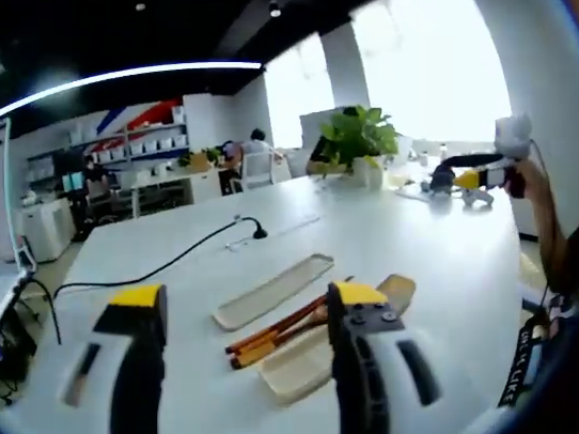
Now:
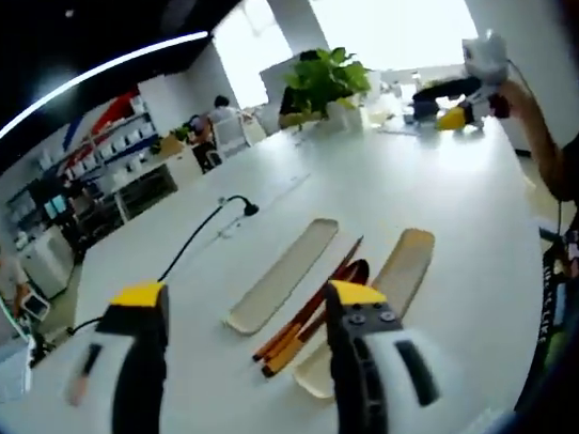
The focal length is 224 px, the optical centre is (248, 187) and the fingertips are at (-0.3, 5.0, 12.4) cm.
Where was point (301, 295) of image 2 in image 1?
[285, 309]
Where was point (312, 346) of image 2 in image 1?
[283, 350]
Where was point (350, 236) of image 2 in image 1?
[342, 274]
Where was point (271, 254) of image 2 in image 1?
[268, 273]
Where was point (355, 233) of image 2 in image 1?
[347, 272]
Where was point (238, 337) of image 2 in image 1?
[218, 330]
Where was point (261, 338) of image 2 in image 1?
[238, 336]
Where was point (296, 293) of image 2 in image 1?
[281, 306]
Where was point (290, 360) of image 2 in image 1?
[260, 358]
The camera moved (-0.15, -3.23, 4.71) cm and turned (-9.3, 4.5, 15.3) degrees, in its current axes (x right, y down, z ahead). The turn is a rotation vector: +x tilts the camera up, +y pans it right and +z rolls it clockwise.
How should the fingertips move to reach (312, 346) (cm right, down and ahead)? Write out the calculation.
In image 1: (283, 350)
Lens distortion: too large to triangulate
Depth ≈ 19.1 cm
Right of the camera ≈ 6.9 cm
Down from the camera ≈ 17.3 cm
From the fingertips = (right, down, depth) - fingertips = (6.9, 17.3, 19.1) - (-0.3, 5.0, 12.4) = (7.2, 12.3, 6.7) cm
If I closed now, would that point be between the fingertips? no
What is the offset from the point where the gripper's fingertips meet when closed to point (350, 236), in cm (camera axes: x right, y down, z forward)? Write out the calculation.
In image 1: (342, 274)
Lens distortion: too large to triangulate
Depth ≈ 32.5 cm
Right of the camera ≈ 16.3 cm
Down from the camera ≈ 7.8 cm
From the fingertips = (right, down, depth) - fingertips = (16.3, 7.8, 32.5) - (-0.3, 5.0, 12.4) = (16.6, 2.8, 20.1) cm
If I closed now, would that point be between the fingertips? no
